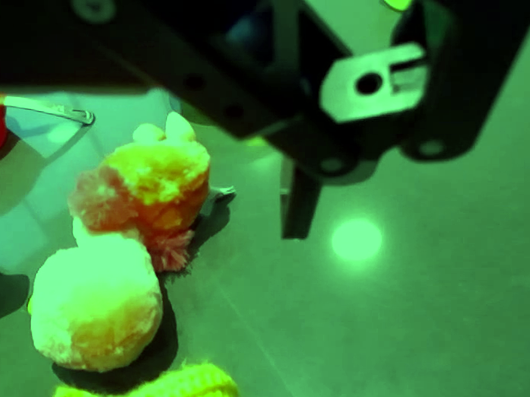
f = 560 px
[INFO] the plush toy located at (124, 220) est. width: 82mm
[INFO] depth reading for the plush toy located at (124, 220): 367mm
